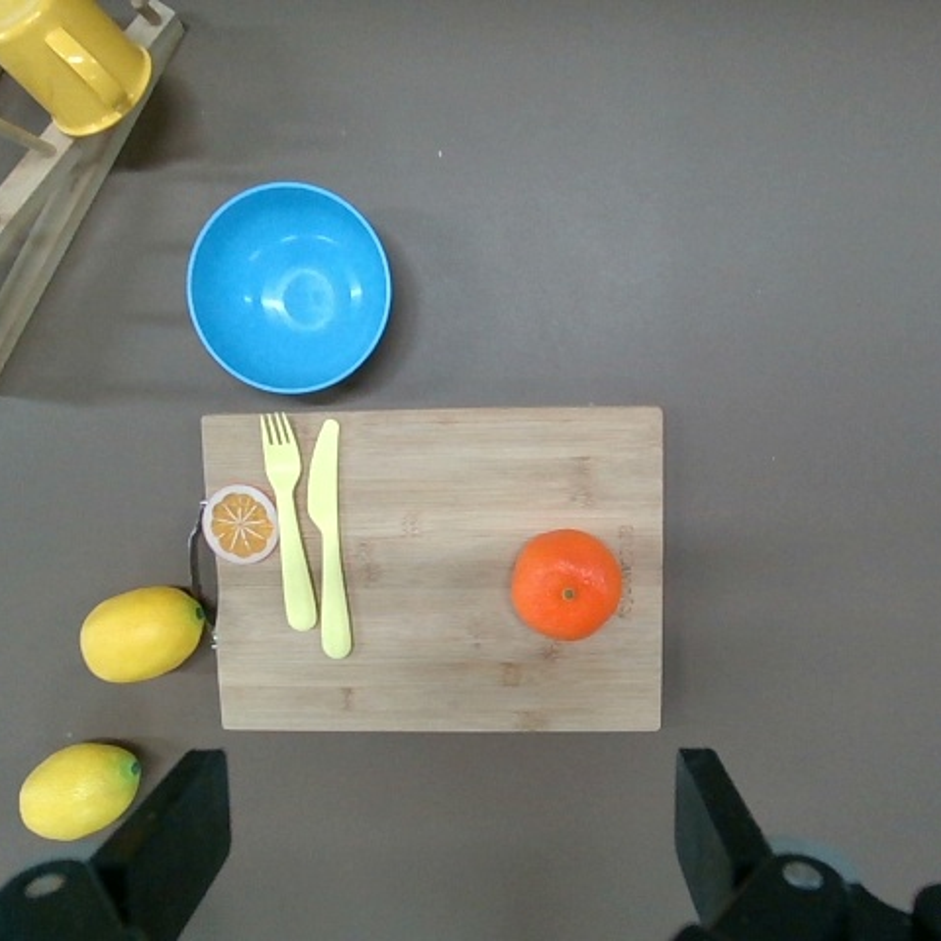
<question>If I want the jaws centered on the blue bowl at pixel x=289, y=275 vertically in the wrist view, how far up or down do I go? Round it.</question>
<answer>Up 0.17 m.</answer>
<question>Please report the distance between the lens and the blue bowl at pixel x=289, y=275. Round it.</question>
<answer>~0.53 m.</answer>
<question>Given the gripper's current pointing direction, how far ahead of the fingertips is the orange at pixel x=567, y=577? Round it.</question>
<answer>~0.32 m.</answer>
<question>Is the blue bowl at pixel x=289, y=275 on the left or right of the gripper as seen in the photo?</question>
<answer>Left.</answer>
<question>Which direction, left or right, aligns the end effector with the orange at pixel x=567, y=577?</question>
<answer>Right.</answer>
